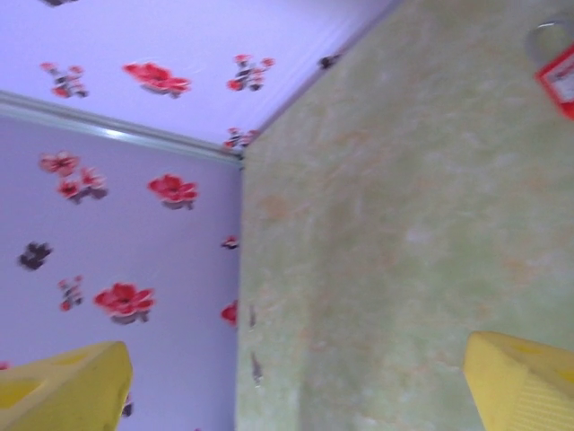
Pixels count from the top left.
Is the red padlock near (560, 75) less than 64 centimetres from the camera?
Yes.

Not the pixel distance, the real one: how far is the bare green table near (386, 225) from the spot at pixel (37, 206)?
~69 centimetres.

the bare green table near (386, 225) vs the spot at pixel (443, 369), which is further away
The bare green table near (386, 225).

